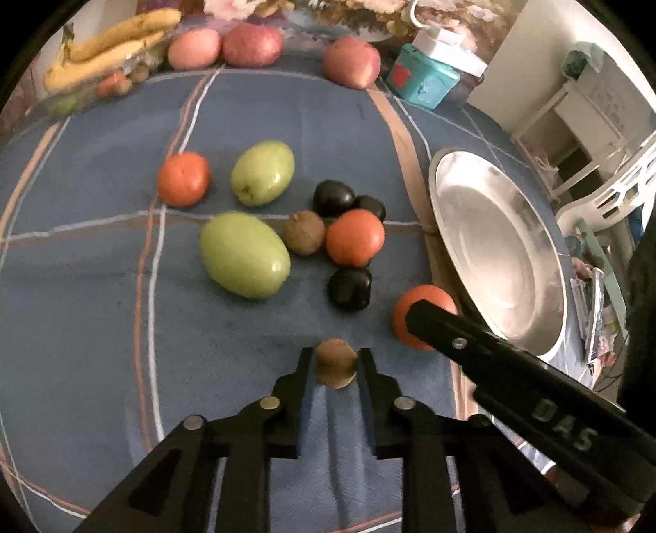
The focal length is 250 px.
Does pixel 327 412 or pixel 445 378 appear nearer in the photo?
pixel 327 412

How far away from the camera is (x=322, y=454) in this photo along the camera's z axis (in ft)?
0.40

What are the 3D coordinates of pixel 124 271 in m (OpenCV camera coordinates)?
(-0.127, -0.010, 0.115)

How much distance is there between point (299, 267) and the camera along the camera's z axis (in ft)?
0.50

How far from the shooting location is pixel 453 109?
0.34 metres

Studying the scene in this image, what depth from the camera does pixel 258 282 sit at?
0.390 feet

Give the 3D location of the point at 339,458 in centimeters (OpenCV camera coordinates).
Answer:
(0.4, 10.0, 12.3)

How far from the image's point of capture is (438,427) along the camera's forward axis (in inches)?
2.41

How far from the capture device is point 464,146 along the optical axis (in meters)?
0.29

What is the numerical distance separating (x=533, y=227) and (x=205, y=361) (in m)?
0.38

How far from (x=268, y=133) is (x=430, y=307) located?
184 mm

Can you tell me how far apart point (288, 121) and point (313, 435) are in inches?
9.65

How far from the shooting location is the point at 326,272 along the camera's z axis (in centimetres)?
15.7

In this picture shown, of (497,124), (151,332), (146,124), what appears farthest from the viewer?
(497,124)

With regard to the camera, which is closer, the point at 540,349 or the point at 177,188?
the point at 177,188

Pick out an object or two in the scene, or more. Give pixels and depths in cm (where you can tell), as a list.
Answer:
- teal box [425,76]
- small brown kiwi [335,361]: 12.2 cm

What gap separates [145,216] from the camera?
0.423 feet

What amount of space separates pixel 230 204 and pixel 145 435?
15.3 cm
